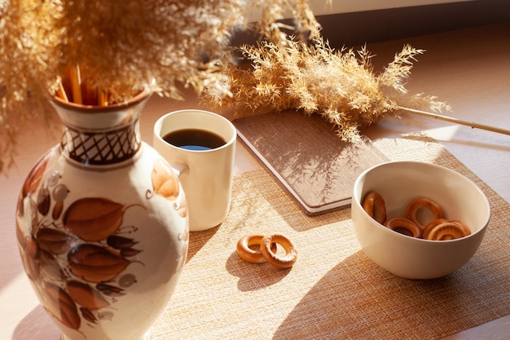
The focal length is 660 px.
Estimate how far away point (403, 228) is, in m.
0.828
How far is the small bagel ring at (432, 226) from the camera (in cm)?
81.7
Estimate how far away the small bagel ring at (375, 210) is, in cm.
83.4
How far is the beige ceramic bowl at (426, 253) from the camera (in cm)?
79.7
